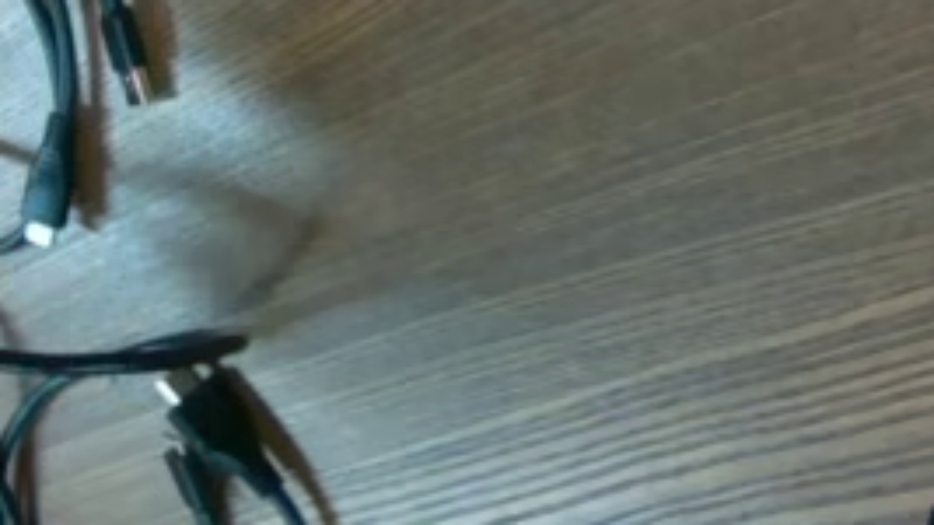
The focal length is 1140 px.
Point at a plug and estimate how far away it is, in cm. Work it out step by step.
Pixel: (215, 425)
Edges: (186, 368), (242, 480)
Span in the image = √((242 − 186)² + (480 − 368)²) = 125 px
Physical span ≈ 4.2 cm
Depth = focal length × physical span ÷ span in the image = 1140 × 4.2 ÷ 125 = 38.3 cm
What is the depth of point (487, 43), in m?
0.312
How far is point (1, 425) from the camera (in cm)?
42.6
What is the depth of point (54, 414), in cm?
41.2
